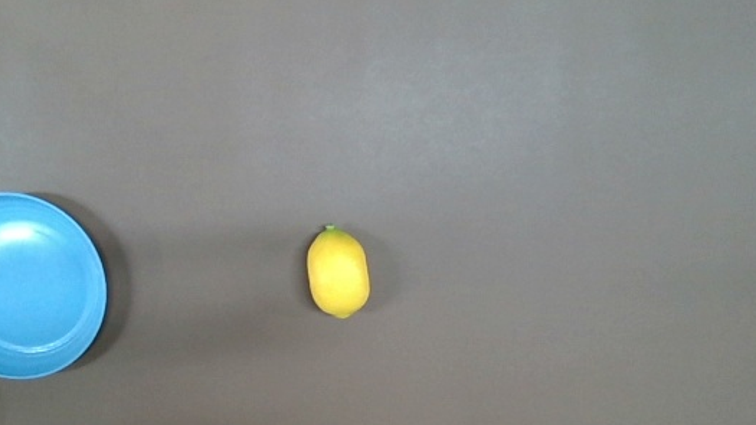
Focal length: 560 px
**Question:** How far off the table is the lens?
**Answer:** 574 millimetres

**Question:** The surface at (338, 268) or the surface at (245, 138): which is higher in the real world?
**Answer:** the surface at (338, 268)

